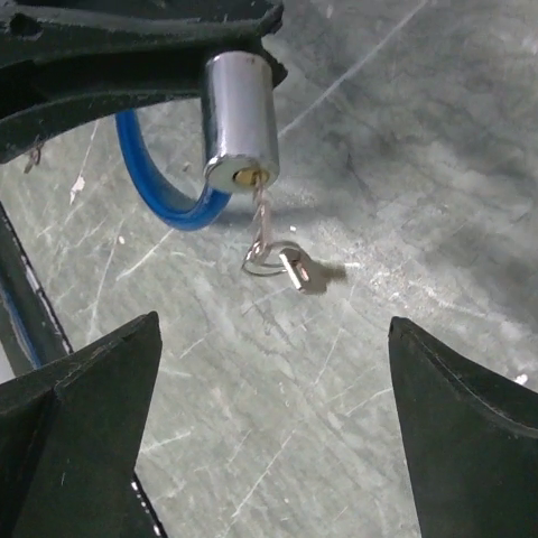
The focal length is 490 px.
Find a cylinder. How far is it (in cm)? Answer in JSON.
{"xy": [241, 140], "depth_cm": 14.6}
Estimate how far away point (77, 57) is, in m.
0.17
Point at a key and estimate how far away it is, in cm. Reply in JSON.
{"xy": [311, 274], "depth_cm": 24.9}
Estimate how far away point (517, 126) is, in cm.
18.3
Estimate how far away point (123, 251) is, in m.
0.37
